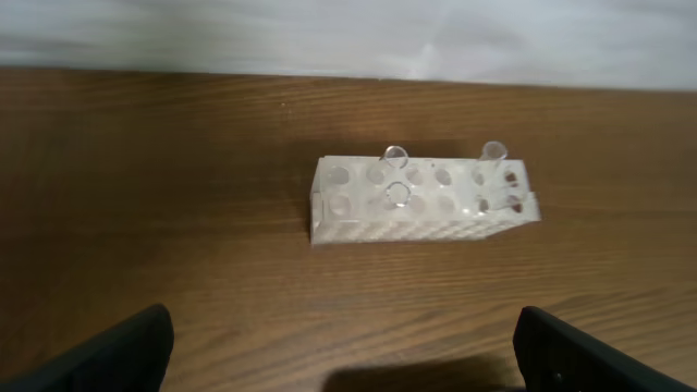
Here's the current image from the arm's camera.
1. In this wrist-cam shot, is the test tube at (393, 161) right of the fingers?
yes
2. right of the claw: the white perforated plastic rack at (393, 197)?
yes
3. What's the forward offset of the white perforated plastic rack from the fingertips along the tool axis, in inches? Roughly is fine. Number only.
7
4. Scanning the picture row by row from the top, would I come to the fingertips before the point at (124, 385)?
yes
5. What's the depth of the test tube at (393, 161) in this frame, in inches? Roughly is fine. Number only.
11
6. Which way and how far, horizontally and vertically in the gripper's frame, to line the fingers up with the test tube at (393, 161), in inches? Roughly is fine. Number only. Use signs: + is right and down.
[1, 1]
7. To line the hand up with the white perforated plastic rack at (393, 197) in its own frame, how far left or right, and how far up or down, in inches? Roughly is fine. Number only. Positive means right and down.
[1, 2]
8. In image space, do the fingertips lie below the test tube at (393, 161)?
yes
